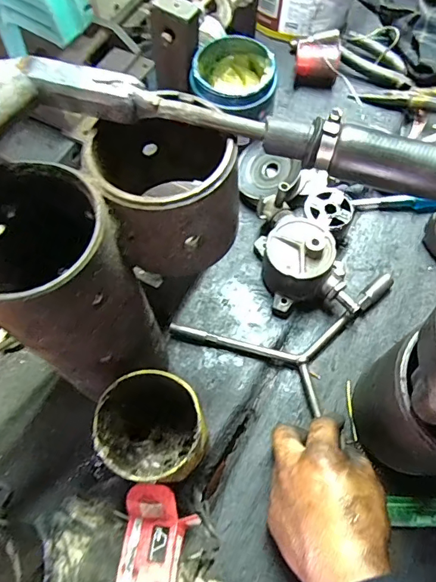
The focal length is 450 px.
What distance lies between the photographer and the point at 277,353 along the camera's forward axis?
432mm

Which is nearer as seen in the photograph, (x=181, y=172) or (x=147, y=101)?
(x=147, y=101)

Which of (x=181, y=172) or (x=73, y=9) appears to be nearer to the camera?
(x=181, y=172)

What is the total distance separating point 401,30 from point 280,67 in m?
0.166

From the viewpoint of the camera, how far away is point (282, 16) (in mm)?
613

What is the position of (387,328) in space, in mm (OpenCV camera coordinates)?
(176, 39, 452)

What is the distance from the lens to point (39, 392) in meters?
0.428

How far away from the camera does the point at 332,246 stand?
1.417 ft

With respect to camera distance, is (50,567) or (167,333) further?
(167,333)

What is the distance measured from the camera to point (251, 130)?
0.834ft

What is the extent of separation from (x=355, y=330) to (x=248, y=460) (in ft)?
0.555

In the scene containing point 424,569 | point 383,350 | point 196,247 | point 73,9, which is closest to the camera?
point 196,247

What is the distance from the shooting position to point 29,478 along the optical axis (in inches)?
15.58

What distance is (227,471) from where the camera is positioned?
40.9cm

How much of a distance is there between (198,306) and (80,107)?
0.802 ft

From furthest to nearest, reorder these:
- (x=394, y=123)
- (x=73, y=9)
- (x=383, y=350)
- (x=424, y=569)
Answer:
(x=73, y=9) → (x=394, y=123) → (x=383, y=350) → (x=424, y=569)

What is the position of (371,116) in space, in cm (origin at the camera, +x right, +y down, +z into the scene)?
(19.7, -22.2, 57.3)

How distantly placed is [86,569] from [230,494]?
13.0 cm

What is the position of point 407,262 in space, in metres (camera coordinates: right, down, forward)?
(0.209, -0.031, 0.483)

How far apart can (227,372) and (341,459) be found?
144 mm

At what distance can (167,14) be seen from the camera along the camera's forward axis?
1.480 ft

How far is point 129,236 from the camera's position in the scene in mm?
272

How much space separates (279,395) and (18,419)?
0.246 meters
